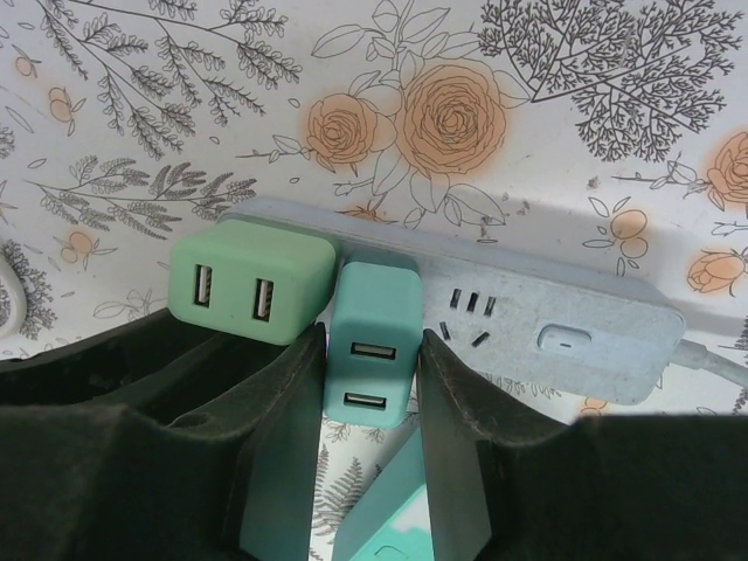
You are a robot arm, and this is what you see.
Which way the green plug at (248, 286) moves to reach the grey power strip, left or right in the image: right.
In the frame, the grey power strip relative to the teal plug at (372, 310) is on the right.
